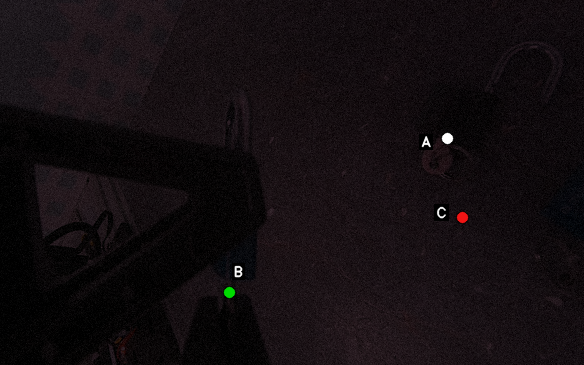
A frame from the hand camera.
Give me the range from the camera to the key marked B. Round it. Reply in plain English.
The z-distance from the camera to the key marked B is 10 cm.
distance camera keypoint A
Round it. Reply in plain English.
The z-distance from the camera to keypoint A is 21 cm.
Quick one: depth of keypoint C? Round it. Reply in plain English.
Keypoint C lies at roughly 21 cm from the camera.
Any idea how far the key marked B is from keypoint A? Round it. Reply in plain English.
Measured in 3D, the distance from the key marked B to keypoint A is 16 cm.
